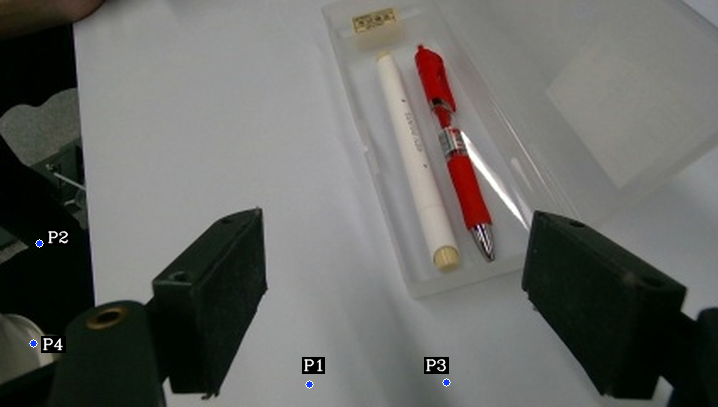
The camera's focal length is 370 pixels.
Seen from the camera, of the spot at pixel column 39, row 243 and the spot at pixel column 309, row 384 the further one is the spot at pixel column 39, row 243.
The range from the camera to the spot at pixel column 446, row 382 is 145 mm.
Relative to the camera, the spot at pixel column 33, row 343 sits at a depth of 281 mm.
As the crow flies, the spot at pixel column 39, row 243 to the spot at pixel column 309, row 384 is 360 mm.
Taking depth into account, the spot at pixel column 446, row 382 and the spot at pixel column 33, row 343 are 317 mm apart.
